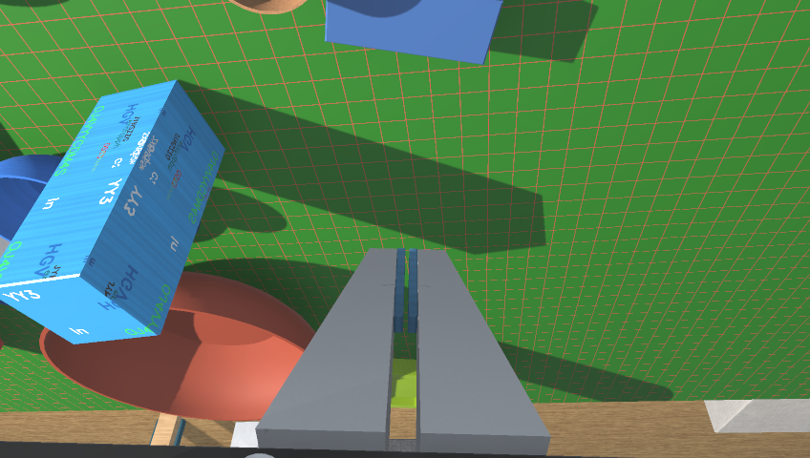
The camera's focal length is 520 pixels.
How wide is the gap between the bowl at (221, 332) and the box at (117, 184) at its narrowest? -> 7.1cm
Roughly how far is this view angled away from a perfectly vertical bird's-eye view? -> 51 degrees
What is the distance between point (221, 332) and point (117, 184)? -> 30.0cm
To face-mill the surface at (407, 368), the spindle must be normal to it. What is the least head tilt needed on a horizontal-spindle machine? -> 0 degrees
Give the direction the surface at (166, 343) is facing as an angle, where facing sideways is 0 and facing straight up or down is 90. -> 60 degrees
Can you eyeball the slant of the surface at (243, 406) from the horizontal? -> 77 degrees
